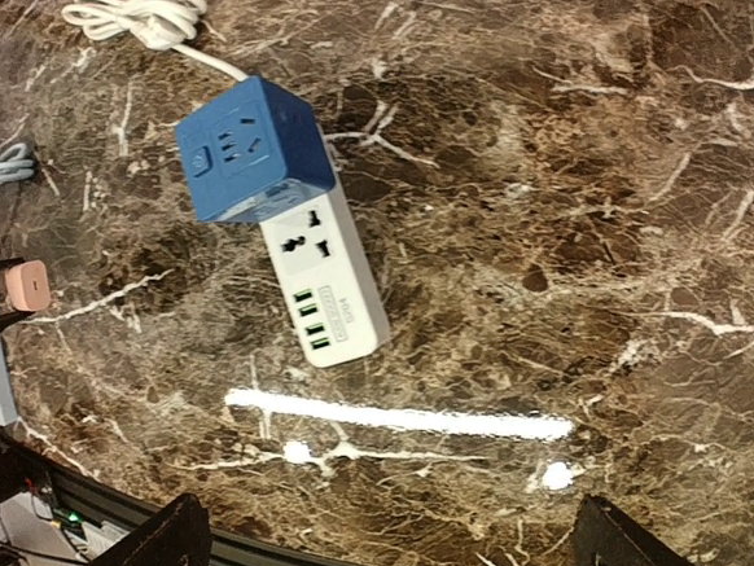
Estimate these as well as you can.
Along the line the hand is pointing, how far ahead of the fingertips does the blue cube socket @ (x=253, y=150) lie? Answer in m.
~0.146 m
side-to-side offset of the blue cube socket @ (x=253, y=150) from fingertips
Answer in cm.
6.7 cm to the left
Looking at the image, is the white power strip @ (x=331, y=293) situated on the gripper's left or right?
left
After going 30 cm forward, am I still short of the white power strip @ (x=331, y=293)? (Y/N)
N
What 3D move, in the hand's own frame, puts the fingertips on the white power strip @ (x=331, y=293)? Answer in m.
0.037 m to the left; 0.022 m down; 0.178 m forward
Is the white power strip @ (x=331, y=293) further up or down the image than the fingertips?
up
